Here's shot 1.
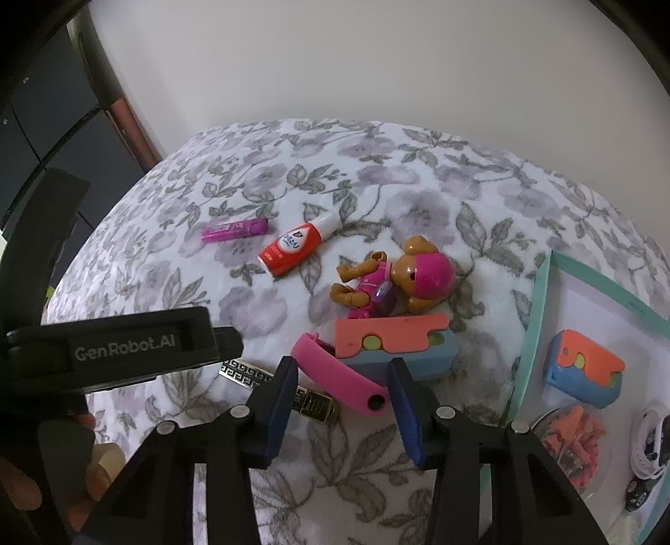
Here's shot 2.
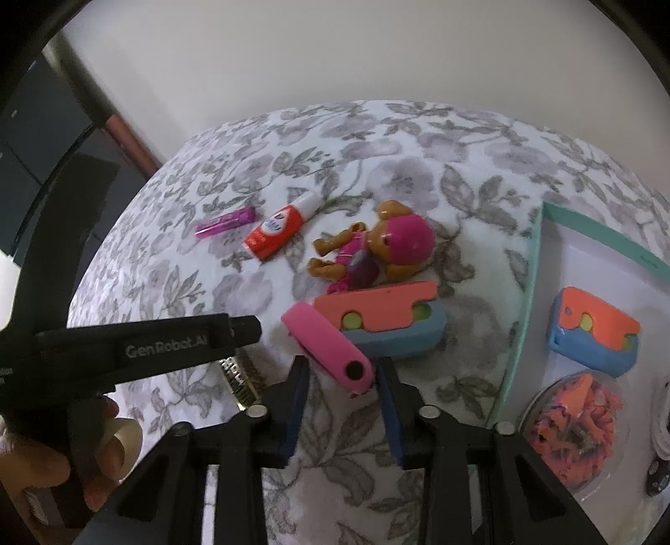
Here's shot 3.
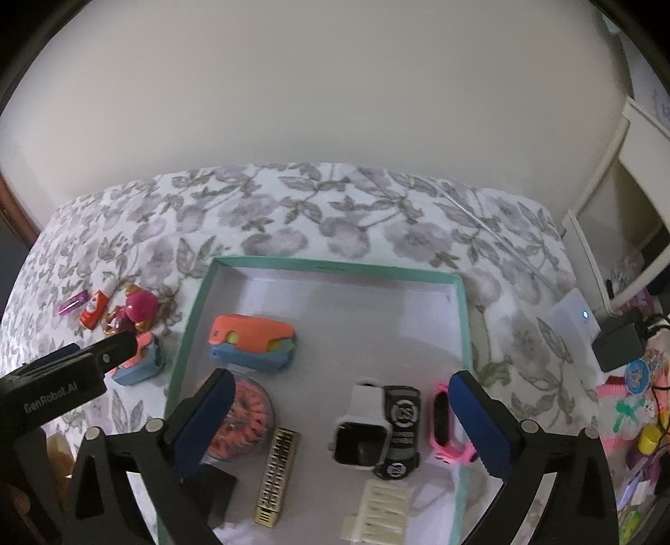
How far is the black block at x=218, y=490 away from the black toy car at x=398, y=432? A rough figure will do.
Estimated: 136 millimetres.
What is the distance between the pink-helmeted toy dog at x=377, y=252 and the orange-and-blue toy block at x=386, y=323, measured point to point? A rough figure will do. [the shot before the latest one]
roughly 49 millimetres
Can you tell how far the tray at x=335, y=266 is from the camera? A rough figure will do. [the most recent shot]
I'd say 225 millimetres.
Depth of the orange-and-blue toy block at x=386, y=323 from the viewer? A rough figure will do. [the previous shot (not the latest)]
About 127 millimetres from the camera.
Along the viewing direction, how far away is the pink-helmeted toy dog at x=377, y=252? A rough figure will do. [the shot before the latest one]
I'd say 155 millimetres.
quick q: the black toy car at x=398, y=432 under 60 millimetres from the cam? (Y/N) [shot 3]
N
